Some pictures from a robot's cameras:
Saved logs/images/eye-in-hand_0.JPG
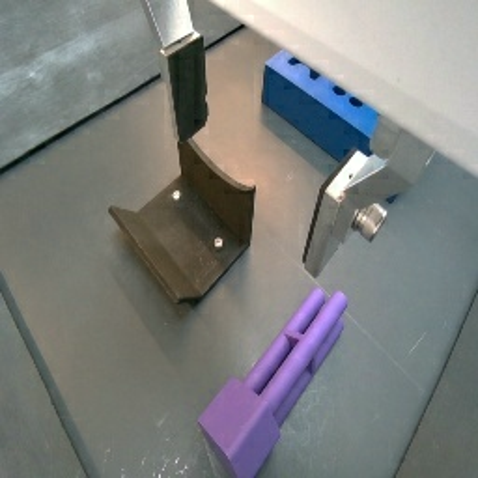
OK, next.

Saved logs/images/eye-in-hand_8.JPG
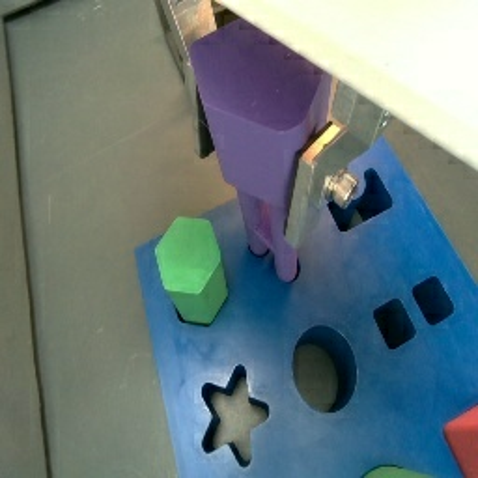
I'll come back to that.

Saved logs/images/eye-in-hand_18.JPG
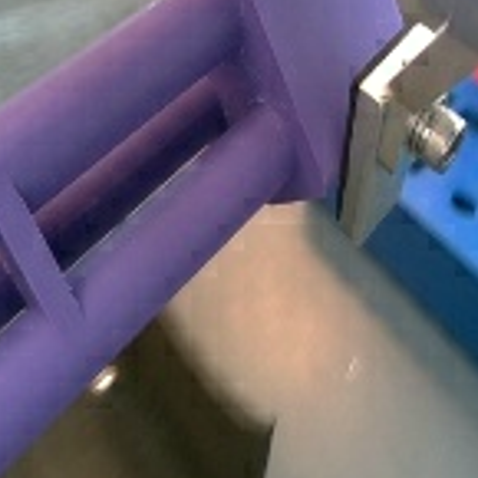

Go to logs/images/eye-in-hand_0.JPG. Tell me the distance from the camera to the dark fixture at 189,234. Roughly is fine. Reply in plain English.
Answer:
341 mm from the camera.
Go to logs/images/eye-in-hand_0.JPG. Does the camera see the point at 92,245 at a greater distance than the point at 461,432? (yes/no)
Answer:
yes
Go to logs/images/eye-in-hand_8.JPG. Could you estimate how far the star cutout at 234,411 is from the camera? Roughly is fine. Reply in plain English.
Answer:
Close to 238 mm.
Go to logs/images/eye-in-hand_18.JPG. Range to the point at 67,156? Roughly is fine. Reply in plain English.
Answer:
Around 101 mm.
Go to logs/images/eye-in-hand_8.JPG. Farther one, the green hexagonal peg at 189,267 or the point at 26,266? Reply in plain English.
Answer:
I think the point at 26,266.
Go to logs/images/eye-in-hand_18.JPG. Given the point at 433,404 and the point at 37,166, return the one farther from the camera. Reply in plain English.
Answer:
The point at 433,404, I'd say.
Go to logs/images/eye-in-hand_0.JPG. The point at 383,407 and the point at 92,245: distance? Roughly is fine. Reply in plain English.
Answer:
333 mm
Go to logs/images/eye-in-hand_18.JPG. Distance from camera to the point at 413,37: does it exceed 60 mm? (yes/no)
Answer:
yes
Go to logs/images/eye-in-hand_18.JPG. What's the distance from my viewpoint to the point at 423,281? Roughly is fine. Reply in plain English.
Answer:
Close to 349 mm.
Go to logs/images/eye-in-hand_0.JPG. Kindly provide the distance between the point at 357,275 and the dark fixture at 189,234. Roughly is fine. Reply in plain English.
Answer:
Looks like 196 mm.
